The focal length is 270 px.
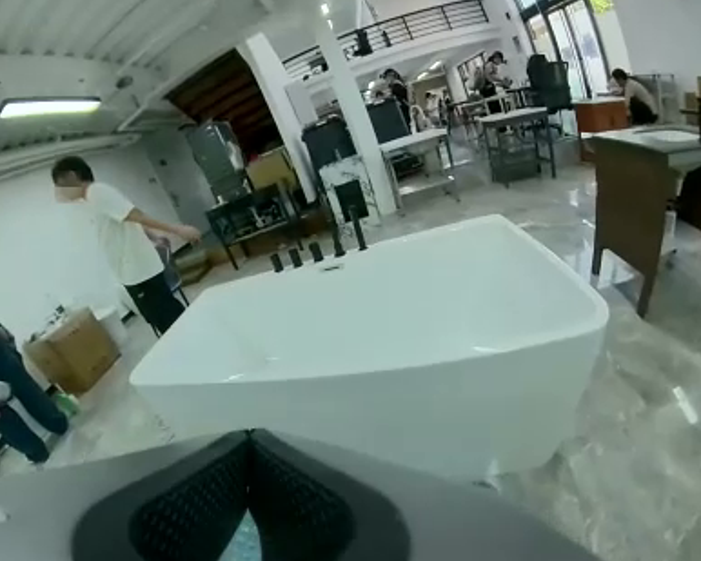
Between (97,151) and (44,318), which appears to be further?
(97,151)

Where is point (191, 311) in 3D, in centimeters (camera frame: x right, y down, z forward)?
(-92.5, 18.0, 142.4)

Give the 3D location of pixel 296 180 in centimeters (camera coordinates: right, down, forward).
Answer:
(-76.5, -156.2, 412.8)

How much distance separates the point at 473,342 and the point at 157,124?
6061 mm

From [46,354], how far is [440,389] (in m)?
3.656

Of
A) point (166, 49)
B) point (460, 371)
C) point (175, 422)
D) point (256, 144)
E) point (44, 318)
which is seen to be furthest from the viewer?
point (256, 144)

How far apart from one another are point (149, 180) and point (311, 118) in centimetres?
370.2

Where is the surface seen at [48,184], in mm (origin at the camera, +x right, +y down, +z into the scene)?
(-4384, -1649, 2400)

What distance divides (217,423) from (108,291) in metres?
4.118

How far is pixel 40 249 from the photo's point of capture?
2.225 meters

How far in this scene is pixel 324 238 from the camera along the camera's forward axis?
3.971 metres

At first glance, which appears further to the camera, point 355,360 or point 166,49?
point 166,49

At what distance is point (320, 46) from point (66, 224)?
457.4cm

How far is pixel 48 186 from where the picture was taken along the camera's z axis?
2398 mm

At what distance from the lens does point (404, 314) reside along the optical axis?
4.868 feet

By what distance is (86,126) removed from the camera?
107.36 inches

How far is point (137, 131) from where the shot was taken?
3882 mm

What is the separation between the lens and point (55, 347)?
170.0cm

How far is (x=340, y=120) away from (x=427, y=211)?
5.854 feet

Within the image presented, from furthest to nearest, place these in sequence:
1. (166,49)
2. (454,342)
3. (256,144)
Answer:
1. (256,144)
2. (166,49)
3. (454,342)

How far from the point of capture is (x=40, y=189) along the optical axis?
2.278 meters

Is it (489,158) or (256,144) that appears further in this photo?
(256,144)

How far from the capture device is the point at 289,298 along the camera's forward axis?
151.1 centimetres
